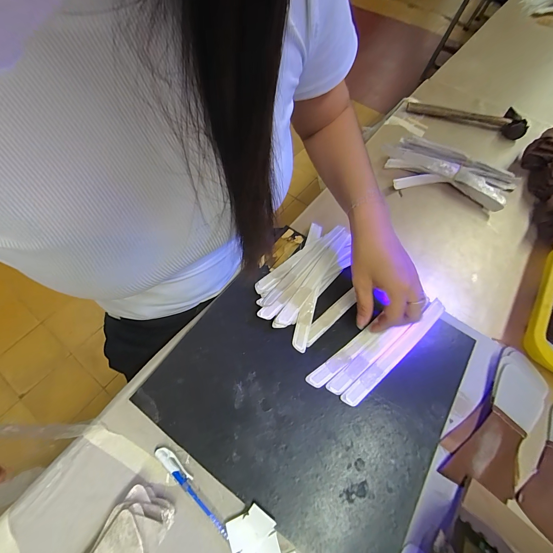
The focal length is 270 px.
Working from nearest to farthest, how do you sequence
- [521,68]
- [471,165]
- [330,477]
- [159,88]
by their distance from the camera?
[159,88] → [330,477] → [471,165] → [521,68]

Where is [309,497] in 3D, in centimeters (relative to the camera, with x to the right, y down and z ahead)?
(3.3, 22.2, 27.3)

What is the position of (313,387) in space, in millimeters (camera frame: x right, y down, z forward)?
(43, 130, 318)

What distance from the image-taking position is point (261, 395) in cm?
31.2

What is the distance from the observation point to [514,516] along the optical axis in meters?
0.283

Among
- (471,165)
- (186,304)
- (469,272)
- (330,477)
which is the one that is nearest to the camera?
(330,477)

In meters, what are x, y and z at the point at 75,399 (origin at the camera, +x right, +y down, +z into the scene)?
(-0.736, 0.451, 0.996)

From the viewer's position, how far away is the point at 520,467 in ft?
1.013

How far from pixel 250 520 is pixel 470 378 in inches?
11.98

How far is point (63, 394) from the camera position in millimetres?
1003

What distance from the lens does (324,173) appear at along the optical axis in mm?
383

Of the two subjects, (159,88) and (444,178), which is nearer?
(159,88)

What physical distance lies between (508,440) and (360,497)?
0.191m

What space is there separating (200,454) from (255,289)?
7.62 inches

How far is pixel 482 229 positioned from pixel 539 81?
0.728 m

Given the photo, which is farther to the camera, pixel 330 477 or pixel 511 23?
pixel 511 23

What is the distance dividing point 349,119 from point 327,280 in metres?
0.220

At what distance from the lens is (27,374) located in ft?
3.377

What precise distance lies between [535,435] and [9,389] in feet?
4.766

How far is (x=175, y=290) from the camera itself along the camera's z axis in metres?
0.340

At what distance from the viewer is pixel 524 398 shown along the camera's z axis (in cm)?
32.8

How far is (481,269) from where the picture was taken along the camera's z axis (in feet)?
1.424
